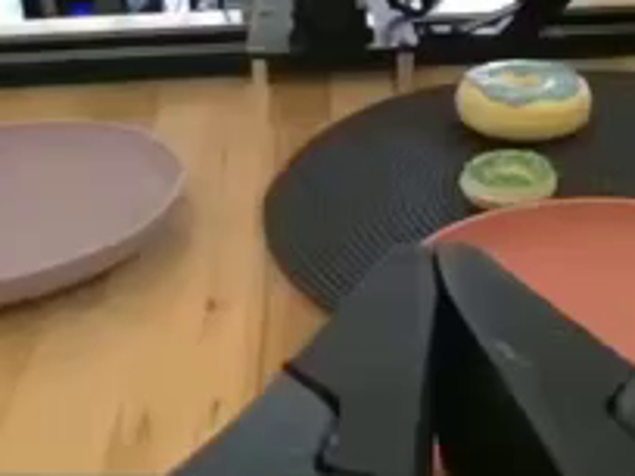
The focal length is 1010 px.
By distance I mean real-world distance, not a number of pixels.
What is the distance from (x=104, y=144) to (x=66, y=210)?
0.193ft

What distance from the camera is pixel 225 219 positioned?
0.543 m

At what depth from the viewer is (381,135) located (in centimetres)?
63.0

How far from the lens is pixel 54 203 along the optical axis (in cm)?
56.0

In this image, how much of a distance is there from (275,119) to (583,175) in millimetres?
210

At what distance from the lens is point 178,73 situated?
2.481 ft

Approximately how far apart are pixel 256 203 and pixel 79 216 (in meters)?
0.095

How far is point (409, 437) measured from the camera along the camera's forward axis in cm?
6.6

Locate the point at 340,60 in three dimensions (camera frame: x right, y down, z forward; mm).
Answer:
(18, -134, 749)

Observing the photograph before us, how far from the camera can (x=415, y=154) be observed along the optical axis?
1.978ft

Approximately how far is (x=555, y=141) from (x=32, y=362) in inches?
13.16

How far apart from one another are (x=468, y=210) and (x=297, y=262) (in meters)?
0.101

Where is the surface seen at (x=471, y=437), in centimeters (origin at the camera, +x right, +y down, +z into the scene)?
(1.3, 1.6, 8.6)

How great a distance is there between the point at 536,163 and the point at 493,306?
47.0 cm

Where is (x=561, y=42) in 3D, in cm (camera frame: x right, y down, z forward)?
(18.8, -15.1, 75.7)

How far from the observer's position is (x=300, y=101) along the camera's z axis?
27.41 inches

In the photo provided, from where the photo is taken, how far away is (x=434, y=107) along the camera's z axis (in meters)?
0.671

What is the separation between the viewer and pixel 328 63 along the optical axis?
0.750 m
